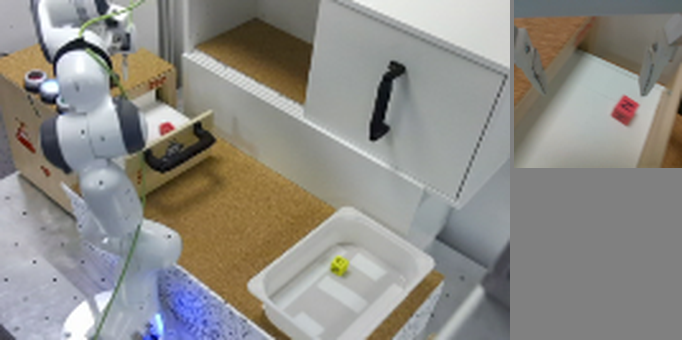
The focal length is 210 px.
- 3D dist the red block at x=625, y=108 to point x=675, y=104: 83 millimetres
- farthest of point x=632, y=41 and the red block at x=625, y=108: Point x=632, y=41
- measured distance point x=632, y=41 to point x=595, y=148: 264 millimetres
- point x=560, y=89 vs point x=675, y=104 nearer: Point x=675, y=104
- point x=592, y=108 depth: 390 millimetres
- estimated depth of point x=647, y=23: 442 millimetres
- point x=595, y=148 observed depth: 348 millimetres
